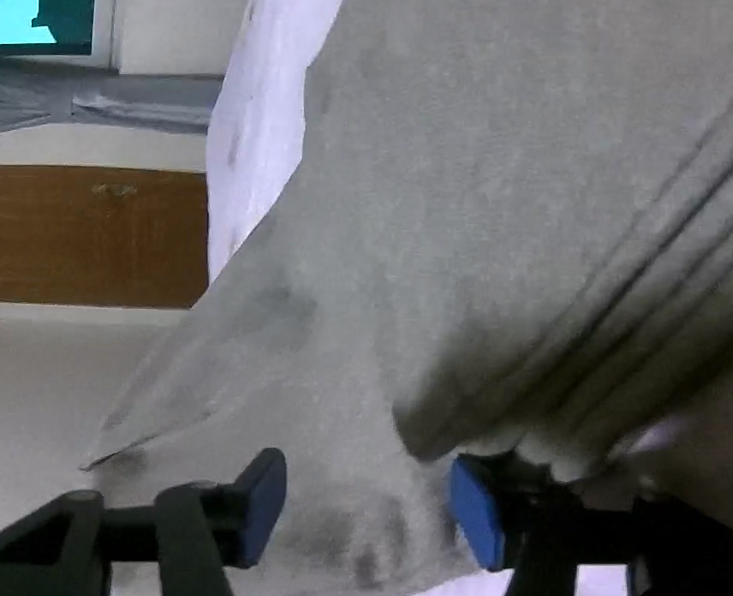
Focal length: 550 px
Distance, the spot at pixel (199,41) to the spot at pixel (96,149)?
(A) 3.0 feet
(B) 1.9 feet
(C) 1.3 feet
(D) 0.8 feet
(B) 1.9 feet
How far does the camera sit from the spot at pixel (37,330)?
(A) 5.7 feet
(B) 8.1 feet
(B) 8.1 feet
For the spot at pixel (158,18) and the spot at pixel (84,327), whose distance to the camera is larger?
(A) the spot at pixel (158,18)
(B) the spot at pixel (84,327)
(B) the spot at pixel (84,327)
Tell me: the spot at pixel (483,485) or the spot at pixel (96,149), which is nearer the camera?
(A) the spot at pixel (96,149)
(B) the spot at pixel (483,485)
(B) the spot at pixel (483,485)
depth check: the spot at pixel (199,41) vs the spot at pixel (635,80), which is farther
(A) the spot at pixel (635,80)
(B) the spot at pixel (199,41)
(B) the spot at pixel (199,41)
